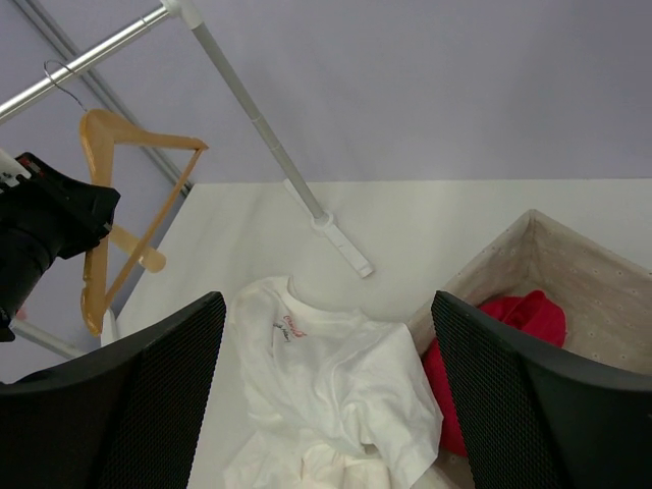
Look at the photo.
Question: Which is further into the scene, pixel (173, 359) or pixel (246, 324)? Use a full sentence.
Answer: From the camera's viewpoint, the farther of pixel (173, 359) and pixel (246, 324) is pixel (246, 324).

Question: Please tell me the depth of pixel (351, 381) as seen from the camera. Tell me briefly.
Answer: The distance between the lens and pixel (351, 381) is 50.2 cm.

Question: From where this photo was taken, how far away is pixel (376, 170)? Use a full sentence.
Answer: The distance from the camera to pixel (376, 170) comes out to 91.1 cm.

